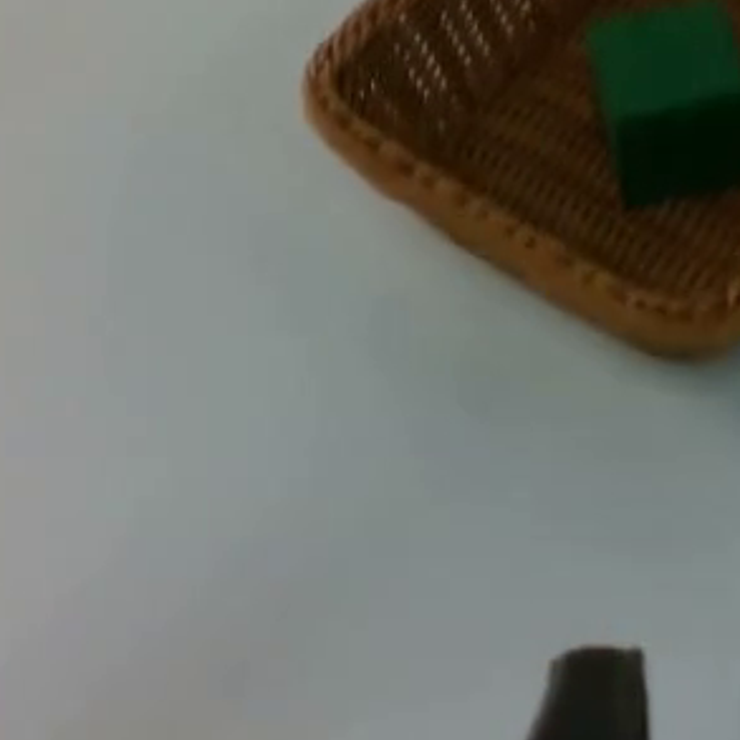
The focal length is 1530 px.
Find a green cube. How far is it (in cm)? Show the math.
Position in the image: (668, 66)
Edge pixels: (657, 8), (695, 193)
Size in the image = sqrt((695 - 657)**2 + (193 - 8)**2) = 189 px
True size ~ 6.7 cm
Distance = focal length * true size / size in the image = 1530 * 6.7 / 189 = 54.2 cm
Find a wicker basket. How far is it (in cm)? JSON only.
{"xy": [450, 87], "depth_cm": 58.6}
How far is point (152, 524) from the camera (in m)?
0.521
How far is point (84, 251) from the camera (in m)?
0.586
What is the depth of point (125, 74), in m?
0.634
